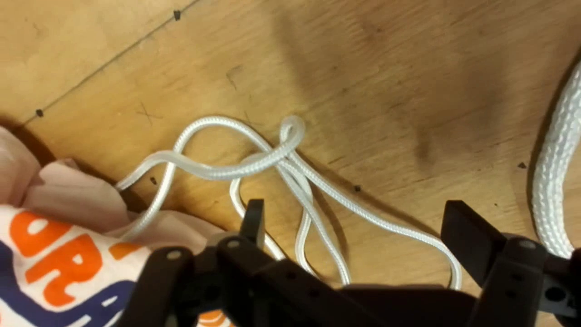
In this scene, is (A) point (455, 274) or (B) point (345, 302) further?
(A) point (455, 274)

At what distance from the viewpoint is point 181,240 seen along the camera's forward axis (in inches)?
8.57

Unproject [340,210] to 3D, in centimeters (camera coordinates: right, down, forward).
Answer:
(3.3, 3.0, 22.5)

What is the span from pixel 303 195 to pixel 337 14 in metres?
0.107

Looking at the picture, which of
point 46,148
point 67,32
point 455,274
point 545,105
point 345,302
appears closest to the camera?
point 345,302

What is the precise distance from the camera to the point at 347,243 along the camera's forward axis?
0.238 m

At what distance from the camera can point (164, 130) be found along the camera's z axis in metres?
0.224

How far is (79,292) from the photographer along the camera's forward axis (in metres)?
0.177

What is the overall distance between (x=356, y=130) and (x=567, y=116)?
105 millimetres

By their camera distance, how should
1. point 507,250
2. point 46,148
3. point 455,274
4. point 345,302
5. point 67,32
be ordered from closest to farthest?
point 345,302 < point 507,250 < point 67,32 < point 455,274 < point 46,148

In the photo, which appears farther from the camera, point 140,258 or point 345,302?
point 140,258

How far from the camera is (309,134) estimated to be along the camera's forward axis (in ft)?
0.669

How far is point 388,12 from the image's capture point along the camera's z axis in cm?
16.6

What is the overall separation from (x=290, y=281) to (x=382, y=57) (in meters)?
0.133

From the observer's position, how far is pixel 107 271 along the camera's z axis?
0.180 metres

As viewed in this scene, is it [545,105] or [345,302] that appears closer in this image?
[345,302]

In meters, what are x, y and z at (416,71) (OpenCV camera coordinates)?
(0.066, -0.050, 0.177)

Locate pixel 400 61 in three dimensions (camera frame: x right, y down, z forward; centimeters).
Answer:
(5.7, -5.5, 17.5)

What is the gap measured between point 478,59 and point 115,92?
0.215 metres

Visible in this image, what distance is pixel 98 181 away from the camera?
0.233 m

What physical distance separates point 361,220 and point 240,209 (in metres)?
0.085

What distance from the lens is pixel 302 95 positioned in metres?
0.193

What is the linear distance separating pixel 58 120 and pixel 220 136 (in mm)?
121
